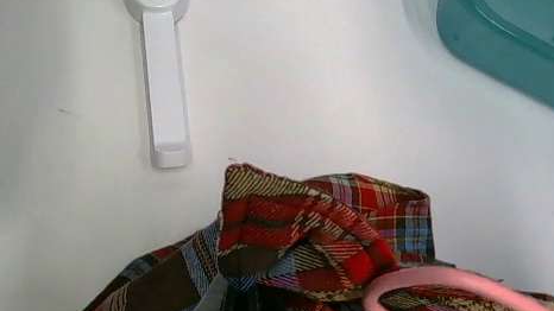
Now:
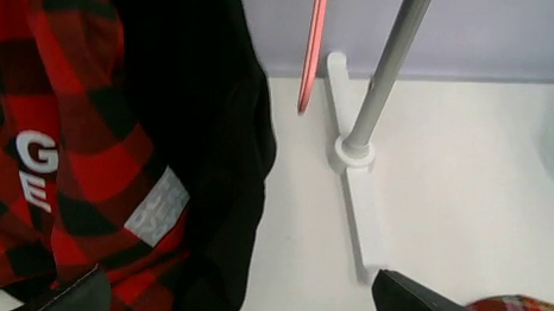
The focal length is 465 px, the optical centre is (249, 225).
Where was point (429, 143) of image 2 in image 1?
out of view
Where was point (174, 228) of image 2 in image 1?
out of view
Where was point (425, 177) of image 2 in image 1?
[254, 26]
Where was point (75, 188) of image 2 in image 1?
out of view
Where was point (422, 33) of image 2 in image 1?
out of view
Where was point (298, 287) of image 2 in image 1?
[71, 175]
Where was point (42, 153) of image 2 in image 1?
out of view
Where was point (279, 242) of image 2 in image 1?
[49, 116]
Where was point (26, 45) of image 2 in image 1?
out of view
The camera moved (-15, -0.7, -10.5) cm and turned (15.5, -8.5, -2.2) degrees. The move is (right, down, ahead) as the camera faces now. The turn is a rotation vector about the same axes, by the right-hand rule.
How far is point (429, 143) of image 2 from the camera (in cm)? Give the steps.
In image 1: out of view, so can't triangulate
Depth by eye ≈ 64.9 cm
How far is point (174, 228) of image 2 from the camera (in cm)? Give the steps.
In image 1: out of view, so can't triangulate
Depth by eye ≈ 37.7 cm
